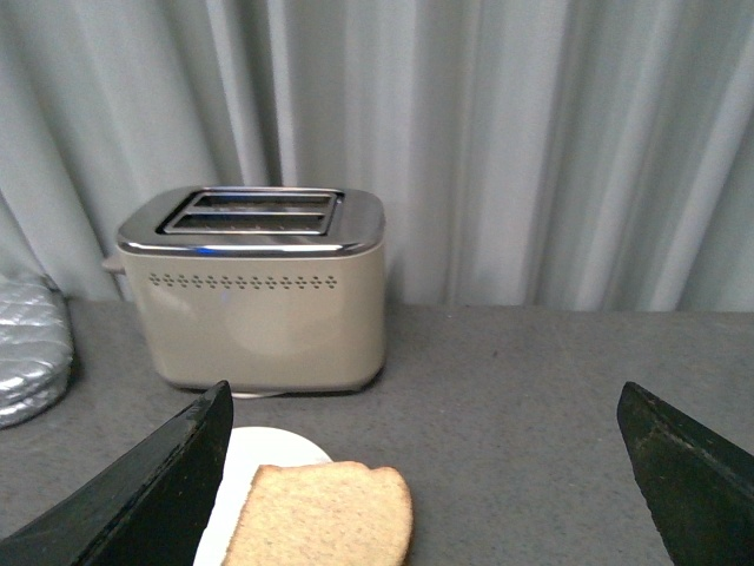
Q1. Would a rule saying the gripper must be to the left of the toaster, in the camera's view, be satisfied? Format: JSON
A1. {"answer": "no"}

Q2. After a pan to centre the toaster that goes twice as far as needed, on which side of centre does the toaster end up, right or left? Format: JSON
A2. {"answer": "right"}

